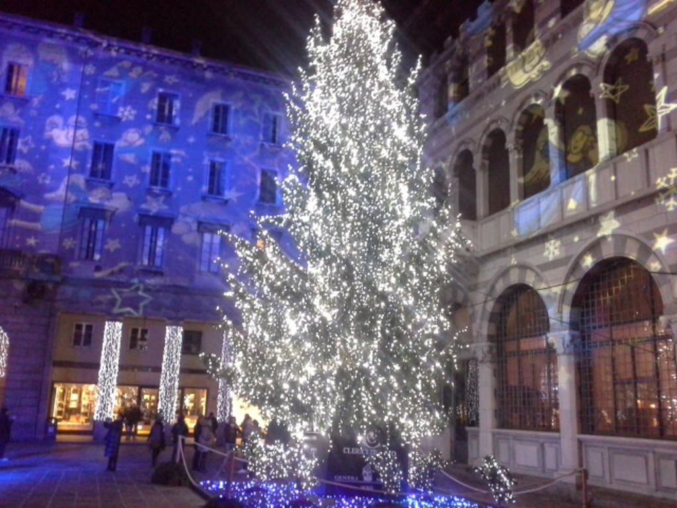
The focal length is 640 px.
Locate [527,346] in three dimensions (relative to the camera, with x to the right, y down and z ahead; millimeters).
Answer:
(4742, 2317, 16031)

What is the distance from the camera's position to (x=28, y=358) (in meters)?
26.0

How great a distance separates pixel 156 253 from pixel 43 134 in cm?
694

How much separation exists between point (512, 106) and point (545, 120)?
1.59m

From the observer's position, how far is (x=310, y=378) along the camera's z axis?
12.4 m

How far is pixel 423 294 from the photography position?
12688 millimetres

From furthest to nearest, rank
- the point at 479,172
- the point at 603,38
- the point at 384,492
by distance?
the point at 479,172 > the point at 603,38 > the point at 384,492

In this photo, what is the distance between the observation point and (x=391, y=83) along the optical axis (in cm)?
1393

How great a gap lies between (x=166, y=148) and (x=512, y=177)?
17952 millimetres

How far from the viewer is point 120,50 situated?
28875 mm

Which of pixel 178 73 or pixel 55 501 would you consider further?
pixel 178 73

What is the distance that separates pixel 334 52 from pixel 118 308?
1773 cm

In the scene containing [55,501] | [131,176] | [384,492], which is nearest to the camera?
[384,492]

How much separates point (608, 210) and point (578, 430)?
4.75 meters

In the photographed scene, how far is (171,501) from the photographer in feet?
40.3

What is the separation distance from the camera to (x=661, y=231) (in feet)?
39.7

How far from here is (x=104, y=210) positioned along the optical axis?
91.1ft

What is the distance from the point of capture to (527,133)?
16891 millimetres

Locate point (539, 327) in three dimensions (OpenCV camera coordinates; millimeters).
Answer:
(4955, 1820, 15758)

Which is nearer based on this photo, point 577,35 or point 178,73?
point 577,35

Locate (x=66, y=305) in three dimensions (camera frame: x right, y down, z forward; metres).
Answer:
(-11.47, 2.16, 26.91)

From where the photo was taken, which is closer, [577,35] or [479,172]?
[577,35]

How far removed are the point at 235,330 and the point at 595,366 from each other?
7.92 meters
